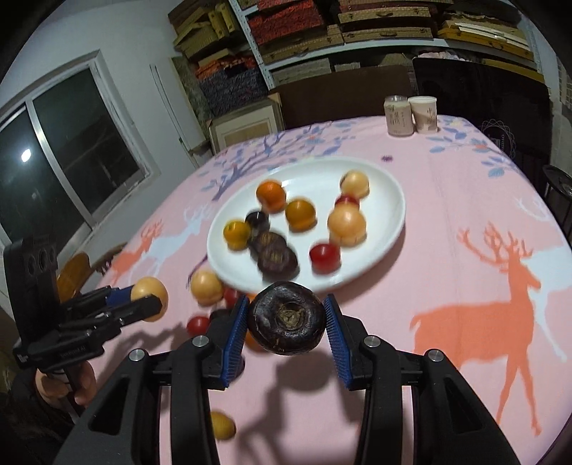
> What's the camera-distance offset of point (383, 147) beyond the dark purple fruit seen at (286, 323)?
30.3 cm.
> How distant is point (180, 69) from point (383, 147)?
175.2 cm.
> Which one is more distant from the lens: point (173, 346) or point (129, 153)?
Point (129, 153).
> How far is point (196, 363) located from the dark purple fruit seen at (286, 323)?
5.3 cm.
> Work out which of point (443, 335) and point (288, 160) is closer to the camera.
Point (443, 335).
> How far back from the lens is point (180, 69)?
124.8 cm.
